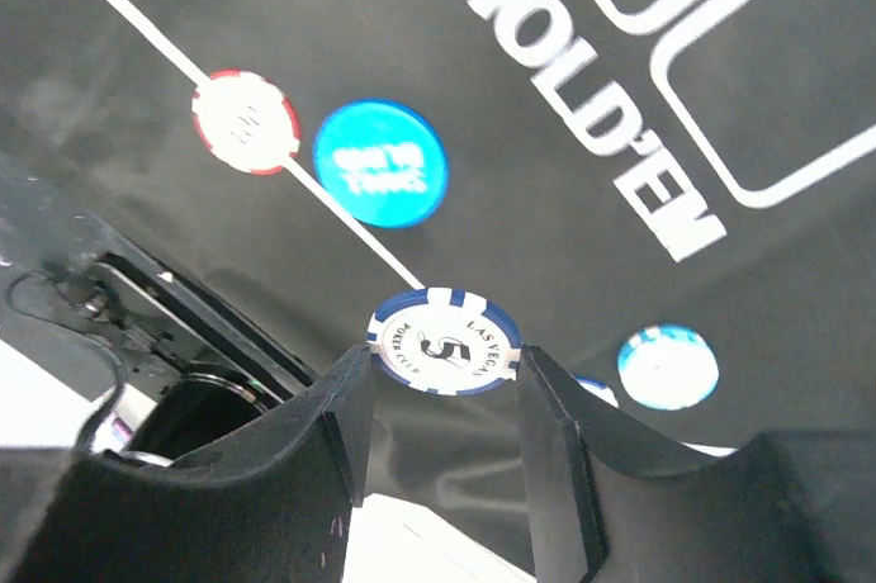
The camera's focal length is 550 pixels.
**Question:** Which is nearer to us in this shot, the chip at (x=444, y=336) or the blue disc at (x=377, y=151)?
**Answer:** chip

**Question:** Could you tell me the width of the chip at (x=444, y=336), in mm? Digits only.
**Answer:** 39

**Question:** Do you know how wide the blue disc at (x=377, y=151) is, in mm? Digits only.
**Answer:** 52

